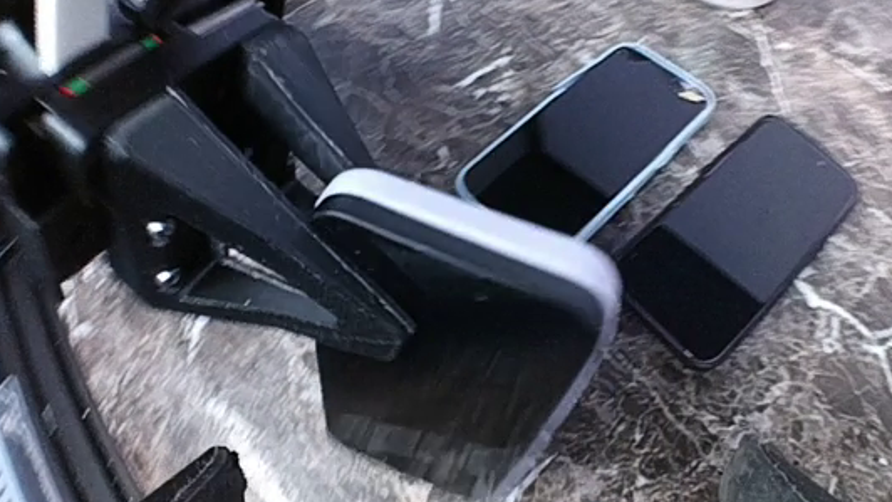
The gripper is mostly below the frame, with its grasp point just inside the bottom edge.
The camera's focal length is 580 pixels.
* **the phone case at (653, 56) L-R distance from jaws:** 10 centimeters to the right
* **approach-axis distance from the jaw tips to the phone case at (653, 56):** 28 centimeters
